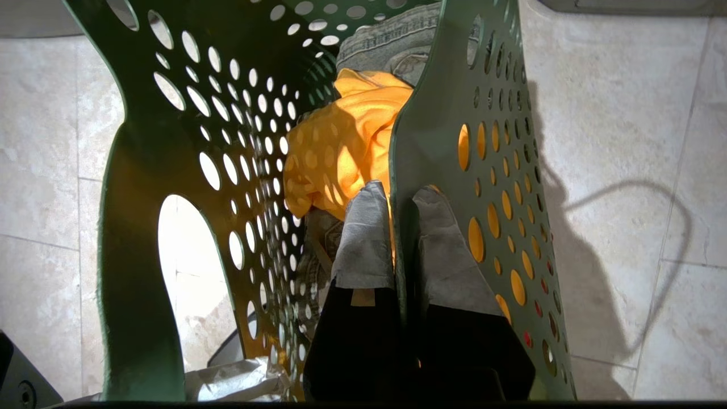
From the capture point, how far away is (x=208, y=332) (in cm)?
99.2

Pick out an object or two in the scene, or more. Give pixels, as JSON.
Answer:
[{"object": "clothes", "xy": [346, 142]}]

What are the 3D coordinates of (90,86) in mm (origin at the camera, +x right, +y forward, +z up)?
(-817, 1087, 335)

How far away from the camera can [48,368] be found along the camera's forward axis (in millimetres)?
1246

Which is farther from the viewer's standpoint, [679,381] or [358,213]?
[679,381]

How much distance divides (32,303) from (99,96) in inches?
30.72

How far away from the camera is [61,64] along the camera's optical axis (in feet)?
3.677

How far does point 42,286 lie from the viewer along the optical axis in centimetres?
122.8

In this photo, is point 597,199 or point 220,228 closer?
point 220,228

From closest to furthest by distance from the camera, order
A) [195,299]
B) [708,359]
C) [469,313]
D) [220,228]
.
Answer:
[469,313], [220,228], [708,359], [195,299]

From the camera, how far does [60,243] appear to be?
46.45 inches

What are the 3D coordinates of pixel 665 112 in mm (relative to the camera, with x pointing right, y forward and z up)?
(507, 616, 147)

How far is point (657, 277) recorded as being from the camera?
63.9 cm

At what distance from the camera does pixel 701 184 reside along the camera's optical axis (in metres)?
0.606

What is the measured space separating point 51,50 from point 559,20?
1405 mm

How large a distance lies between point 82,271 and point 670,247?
1529 millimetres

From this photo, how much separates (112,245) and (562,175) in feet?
2.335

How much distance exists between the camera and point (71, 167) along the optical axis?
1.139 m
